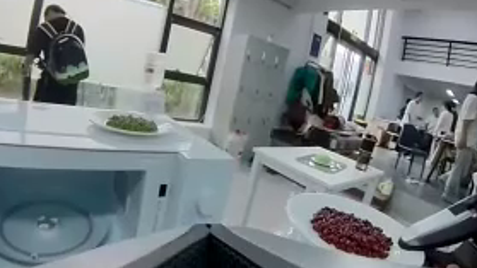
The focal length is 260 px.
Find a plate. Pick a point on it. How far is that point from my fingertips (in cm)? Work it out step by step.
Where the fingertips would meet: pixel (222, 220), depth ≈ 11.0 cm
Plate: pixel (105, 116), depth ≈ 46.9 cm
Forward = object depth - fingertip depth = 46.9 - 11.0 = 35.9 cm
Right of the fingertips ≈ -19.5 cm
Down from the fingertips ≈ -2.5 cm
Total distance = √(forward² + right² + down²) = √(35.9² + (-19.5)² + (-2.5)²) = 40.9 cm
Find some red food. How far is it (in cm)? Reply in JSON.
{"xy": [339, 229], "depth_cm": 24.5}
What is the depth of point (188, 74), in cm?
395.9
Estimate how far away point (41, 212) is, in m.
0.459
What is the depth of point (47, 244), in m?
0.386
